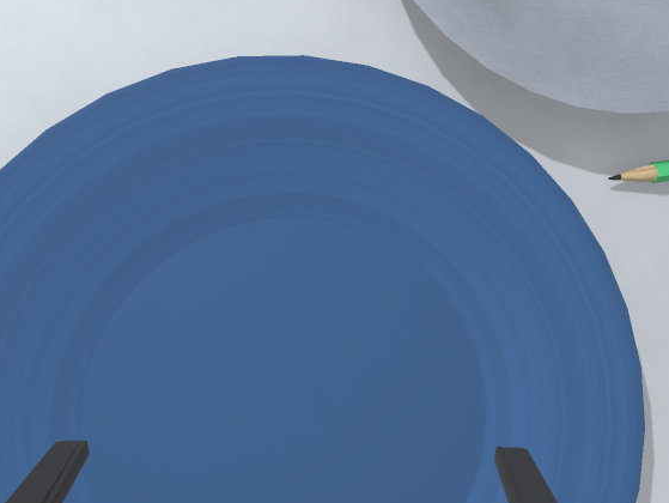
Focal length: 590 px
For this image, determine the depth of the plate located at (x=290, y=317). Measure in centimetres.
22.1cm

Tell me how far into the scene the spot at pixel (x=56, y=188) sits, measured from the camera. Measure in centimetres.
19.9cm

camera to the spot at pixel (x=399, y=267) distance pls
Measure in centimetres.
22.6cm

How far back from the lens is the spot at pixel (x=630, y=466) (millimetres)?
218mm

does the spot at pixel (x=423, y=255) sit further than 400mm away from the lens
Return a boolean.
false

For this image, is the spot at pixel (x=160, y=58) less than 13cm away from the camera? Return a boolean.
false

